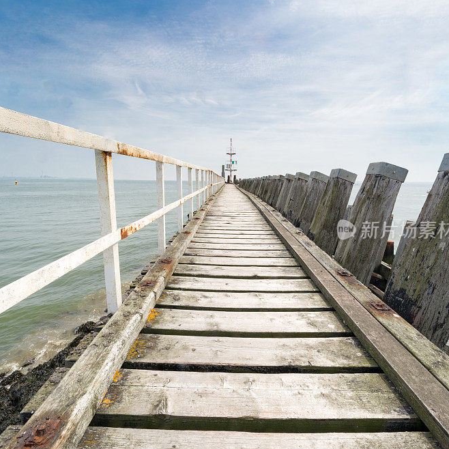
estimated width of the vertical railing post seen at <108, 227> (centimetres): 9
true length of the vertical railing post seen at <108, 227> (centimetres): 95
